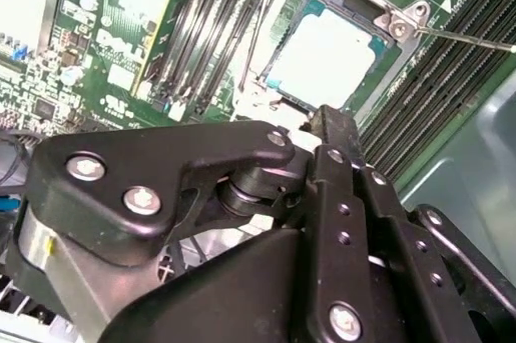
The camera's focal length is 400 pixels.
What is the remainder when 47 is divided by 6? The remainder is 5.
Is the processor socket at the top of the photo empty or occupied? Occupied
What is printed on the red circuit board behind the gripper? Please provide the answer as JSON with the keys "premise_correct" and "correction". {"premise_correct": false, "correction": "The circuit board behind the gripper is green, not red."}
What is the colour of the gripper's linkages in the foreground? The gripper's linkages are black.
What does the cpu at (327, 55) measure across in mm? Just about 44 millimeters.
